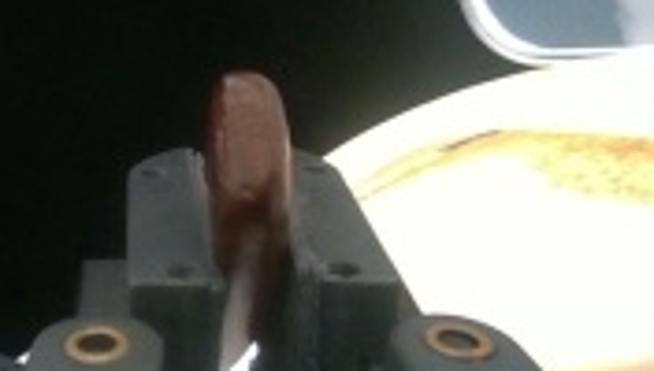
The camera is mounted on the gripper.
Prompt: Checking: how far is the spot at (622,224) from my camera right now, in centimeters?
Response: Maybe 30.4 centimetres.

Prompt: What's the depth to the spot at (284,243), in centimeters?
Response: About 8.7 centimetres from the camera.

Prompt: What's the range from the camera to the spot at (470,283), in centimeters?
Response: It's 27.9 centimetres away.

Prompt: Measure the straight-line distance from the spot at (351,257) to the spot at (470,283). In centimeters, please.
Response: The distance is about 20.1 centimetres.

